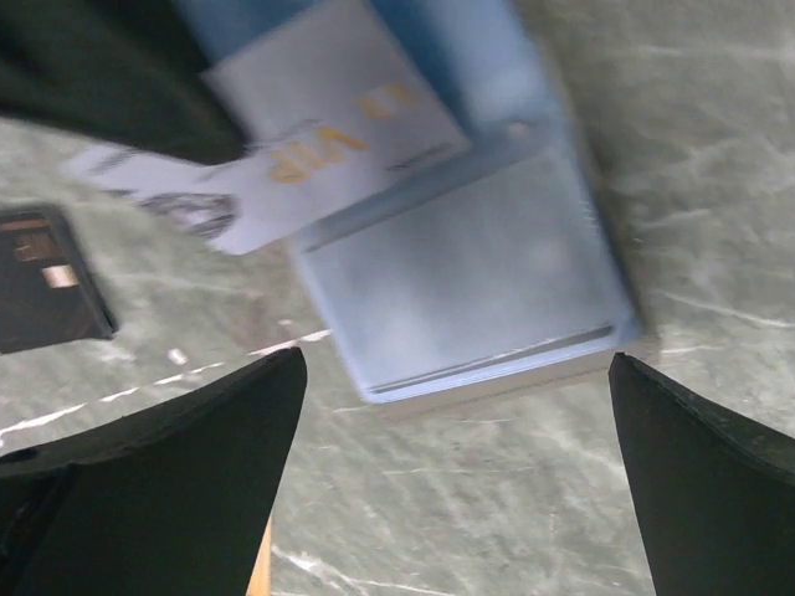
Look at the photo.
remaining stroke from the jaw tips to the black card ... 0.059 meters
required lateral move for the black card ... Left
